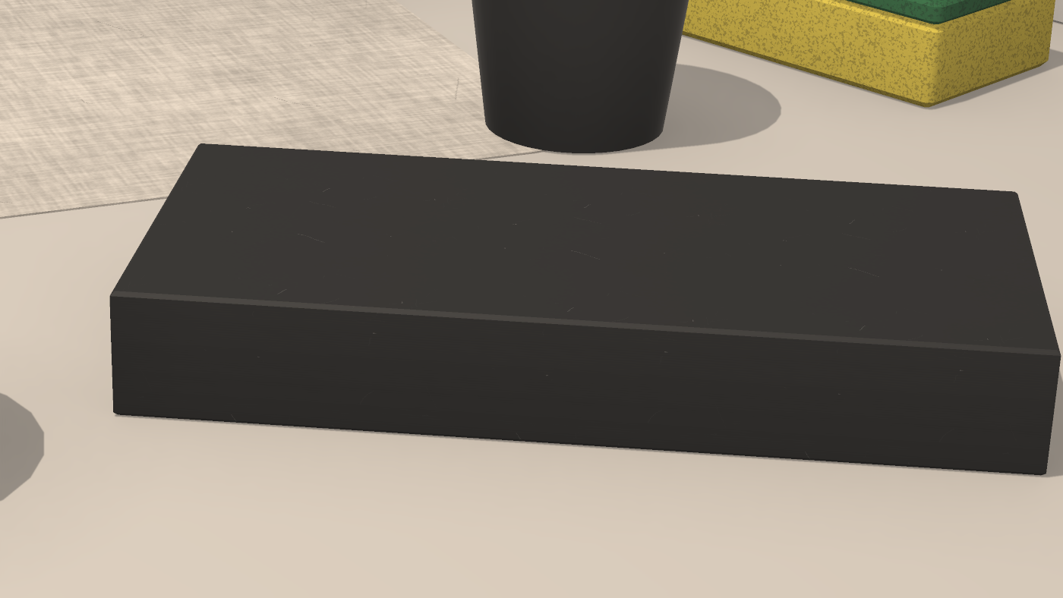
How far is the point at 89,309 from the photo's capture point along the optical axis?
0.558 m

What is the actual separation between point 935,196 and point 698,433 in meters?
0.096

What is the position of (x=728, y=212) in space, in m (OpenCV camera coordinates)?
(0.042, -0.018, 0.550)

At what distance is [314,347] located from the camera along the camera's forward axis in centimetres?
50.0

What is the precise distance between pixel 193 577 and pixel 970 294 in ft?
0.545

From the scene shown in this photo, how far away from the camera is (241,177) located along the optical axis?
1.834 ft

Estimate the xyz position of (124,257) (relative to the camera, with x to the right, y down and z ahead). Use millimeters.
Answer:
(-92, -9, 585)

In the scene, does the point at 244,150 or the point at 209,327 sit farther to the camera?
the point at 244,150

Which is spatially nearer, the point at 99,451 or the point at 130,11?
the point at 99,451

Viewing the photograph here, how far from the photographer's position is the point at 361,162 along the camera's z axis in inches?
22.47

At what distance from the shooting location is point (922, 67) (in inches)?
27.42

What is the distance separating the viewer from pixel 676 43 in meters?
0.659

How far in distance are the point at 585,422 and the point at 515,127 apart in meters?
0.172

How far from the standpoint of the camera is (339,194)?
55.2 cm

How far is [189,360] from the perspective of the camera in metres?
0.504

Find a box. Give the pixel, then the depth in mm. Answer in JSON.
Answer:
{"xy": [591, 309], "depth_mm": 500}
